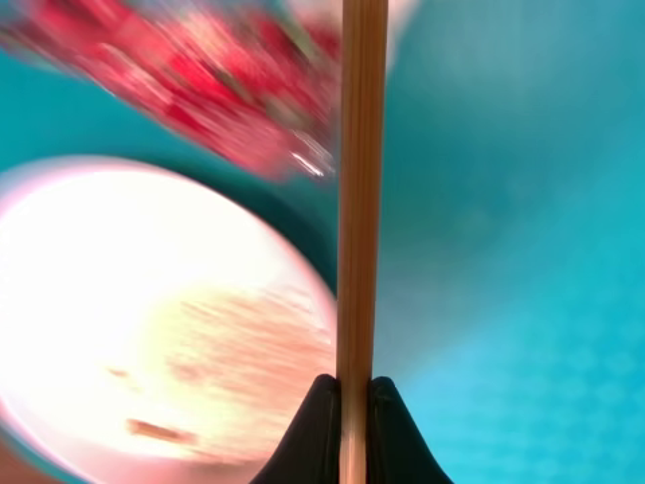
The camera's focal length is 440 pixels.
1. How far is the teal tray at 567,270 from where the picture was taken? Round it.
About 19 centimeters
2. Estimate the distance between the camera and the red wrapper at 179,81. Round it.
About 16 centimeters
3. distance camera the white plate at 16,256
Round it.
About 21 centimeters
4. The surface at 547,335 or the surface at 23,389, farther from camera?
The surface at 23,389
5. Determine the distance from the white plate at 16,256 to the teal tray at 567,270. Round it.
About 25 centimeters
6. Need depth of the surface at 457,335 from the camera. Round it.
About 21 centimeters
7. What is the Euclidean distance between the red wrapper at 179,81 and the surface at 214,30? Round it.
About 2 centimeters
